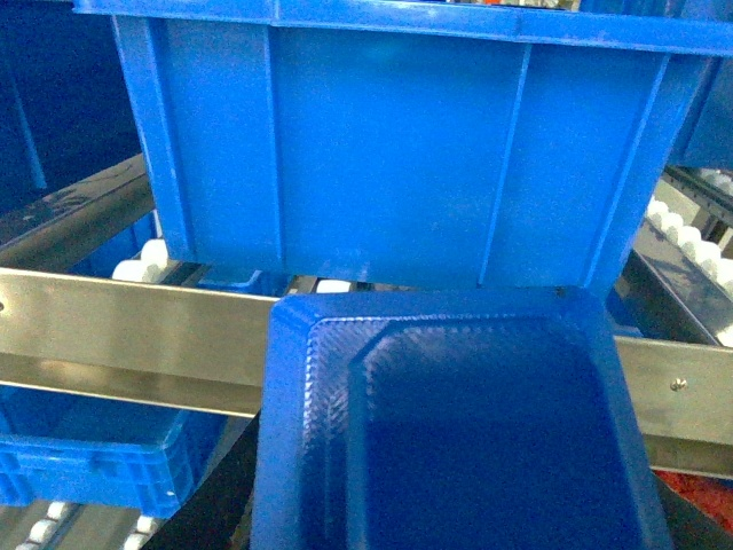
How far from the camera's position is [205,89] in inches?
9.98

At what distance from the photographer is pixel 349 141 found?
0.849 ft

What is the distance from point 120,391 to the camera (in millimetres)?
296

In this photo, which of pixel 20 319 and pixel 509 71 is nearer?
pixel 509 71

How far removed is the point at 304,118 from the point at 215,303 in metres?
0.125

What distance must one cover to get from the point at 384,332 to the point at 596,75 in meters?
0.215

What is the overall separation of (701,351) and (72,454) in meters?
0.776

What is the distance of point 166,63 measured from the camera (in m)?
0.248

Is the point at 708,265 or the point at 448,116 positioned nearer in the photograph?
the point at 448,116

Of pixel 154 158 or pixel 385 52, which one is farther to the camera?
pixel 154 158

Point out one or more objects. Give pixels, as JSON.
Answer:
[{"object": "blue bin", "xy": [93, 447]}]

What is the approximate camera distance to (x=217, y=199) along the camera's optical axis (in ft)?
0.952

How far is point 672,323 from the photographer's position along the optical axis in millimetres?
296

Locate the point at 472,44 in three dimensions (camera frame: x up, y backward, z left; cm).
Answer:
(11.7, -22.1, -4.5)

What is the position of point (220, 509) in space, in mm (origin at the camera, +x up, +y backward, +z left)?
(-33, -68, 23)

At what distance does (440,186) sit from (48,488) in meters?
0.796

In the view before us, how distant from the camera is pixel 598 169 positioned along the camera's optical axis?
255mm

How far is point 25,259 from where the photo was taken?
0.297m
